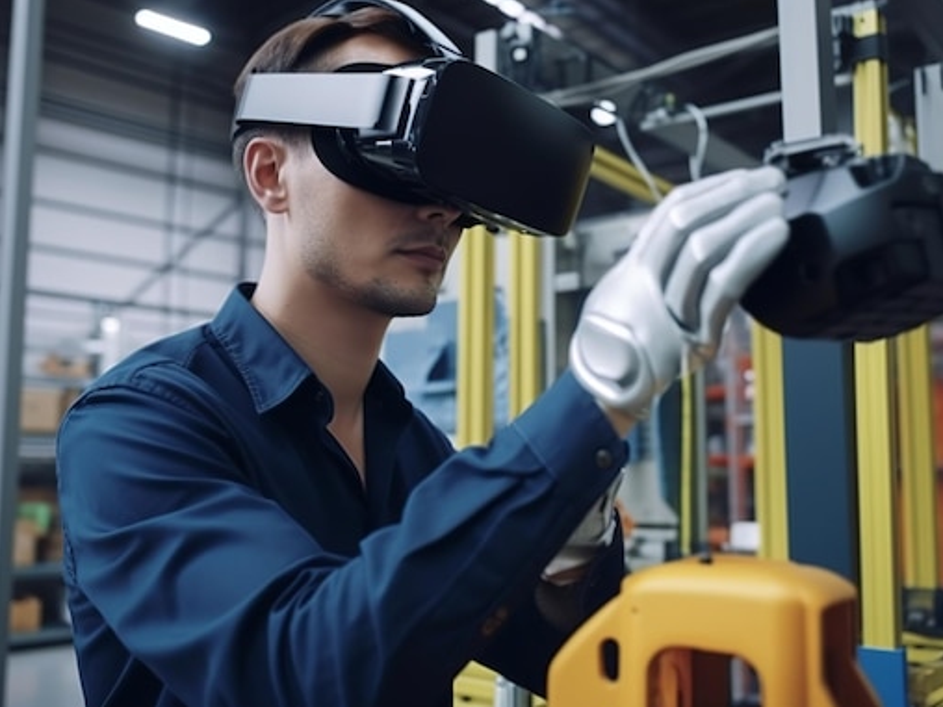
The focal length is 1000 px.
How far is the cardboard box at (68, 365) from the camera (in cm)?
691.4
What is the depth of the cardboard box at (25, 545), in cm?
643.8
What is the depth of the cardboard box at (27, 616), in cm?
618.0
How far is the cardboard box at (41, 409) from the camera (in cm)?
653.5
